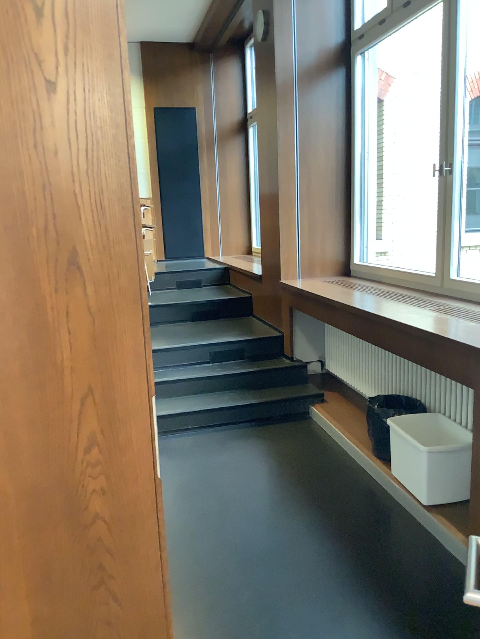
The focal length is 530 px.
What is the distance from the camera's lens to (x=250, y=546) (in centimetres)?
244

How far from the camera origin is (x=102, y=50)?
1114 millimetres

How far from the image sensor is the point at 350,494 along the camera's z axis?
2.87m

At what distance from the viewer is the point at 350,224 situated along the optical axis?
4.50m

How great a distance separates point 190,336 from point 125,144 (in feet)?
12.3

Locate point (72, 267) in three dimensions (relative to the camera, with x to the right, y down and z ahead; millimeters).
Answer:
(-369, -101, 1178)

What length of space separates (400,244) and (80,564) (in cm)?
412

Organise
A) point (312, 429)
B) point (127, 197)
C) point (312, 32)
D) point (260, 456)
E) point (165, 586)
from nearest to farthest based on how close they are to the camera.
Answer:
1. point (127, 197)
2. point (165, 586)
3. point (260, 456)
4. point (312, 429)
5. point (312, 32)

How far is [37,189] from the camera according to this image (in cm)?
113

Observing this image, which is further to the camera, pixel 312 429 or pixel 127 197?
pixel 312 429

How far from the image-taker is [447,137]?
10.2ft

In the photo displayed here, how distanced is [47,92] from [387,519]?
2.41 meters

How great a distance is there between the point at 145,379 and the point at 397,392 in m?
2.45

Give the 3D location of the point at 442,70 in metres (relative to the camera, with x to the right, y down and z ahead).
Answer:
(1.18, -1.41, 3.08)

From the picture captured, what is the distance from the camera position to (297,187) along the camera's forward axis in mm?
4387

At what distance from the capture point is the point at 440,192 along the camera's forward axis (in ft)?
10.6

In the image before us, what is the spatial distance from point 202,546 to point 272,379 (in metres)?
1.89

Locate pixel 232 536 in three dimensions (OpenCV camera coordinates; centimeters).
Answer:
(-3, 106, 252)

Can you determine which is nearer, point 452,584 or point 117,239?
point 117,239

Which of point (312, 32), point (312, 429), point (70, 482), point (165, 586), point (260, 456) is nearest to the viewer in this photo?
point (70, 482)

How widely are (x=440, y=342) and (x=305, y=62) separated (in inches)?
113

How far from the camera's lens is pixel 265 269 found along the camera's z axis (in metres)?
4.61
